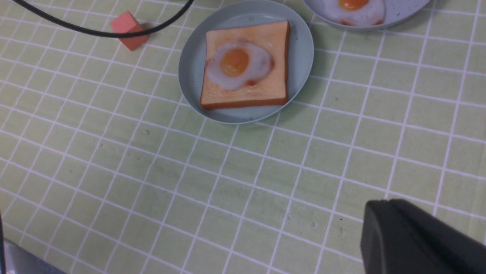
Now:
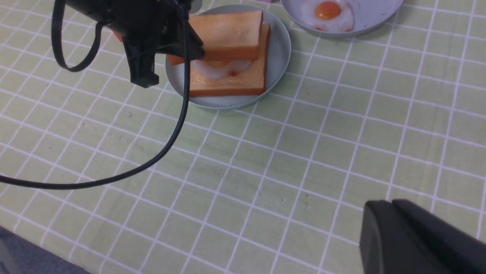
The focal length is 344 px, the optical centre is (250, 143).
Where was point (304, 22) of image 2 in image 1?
[327, 15]
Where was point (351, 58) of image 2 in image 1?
[383, 54]
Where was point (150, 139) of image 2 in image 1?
[169, 159]
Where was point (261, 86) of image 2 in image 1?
[283, 95]
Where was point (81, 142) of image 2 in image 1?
[101, 164]
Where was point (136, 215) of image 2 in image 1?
[161, 243]
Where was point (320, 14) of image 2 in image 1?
[345, 4]
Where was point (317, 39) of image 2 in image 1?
[343, 34]
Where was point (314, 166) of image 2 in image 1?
[347, 185]
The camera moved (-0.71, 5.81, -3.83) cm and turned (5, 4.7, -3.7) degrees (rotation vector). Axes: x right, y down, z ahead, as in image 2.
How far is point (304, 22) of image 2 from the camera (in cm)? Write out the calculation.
Same point in image 1: (327, 15)
Lens distortion: small
Corrected for the turn = (327, 15) rotated by (-5, -4.7, 3.7) degrees = (303, 54)
Shift in y = 54 − 22 = 32 px
Pixels from centre = 54 − 143 = -89 px
Depth = (focal length × move down − pixels from centre × move ahead) ÷ shift = (344 × 5.81 − (-89) × (-3.83)) ÷ 32 = (1998.64 − 340.87) ÷ 32 = 1657.77 ÷ 32 = 51.8 cm
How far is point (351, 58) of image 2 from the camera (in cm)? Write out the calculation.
Same point in image 1: (383, 54)
Lens distortion: small
Corrected for the turn = (383, 54) rotated by (-5, -4.7, 3.7) degrees = (354, 95)
Shift in y = 95 − 58 = 37 px
Pixels from centre = 95 − 143 = -48 px
Depth = (focal length × move down − pixels from centre × move ahead) ÷ shift = (344 × 5.81 − (-48) × (-3.83)) ÷ 37 = (1998.64 − 183.84) ÷ 37 = 1814.8 ÷ 37 = 49.0 cm
